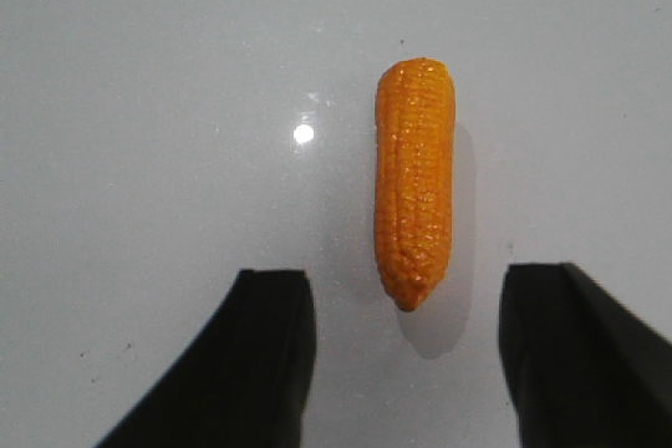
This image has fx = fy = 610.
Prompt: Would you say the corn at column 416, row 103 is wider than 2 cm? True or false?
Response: true

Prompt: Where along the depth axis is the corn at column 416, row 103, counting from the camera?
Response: roughly 31.8 cm

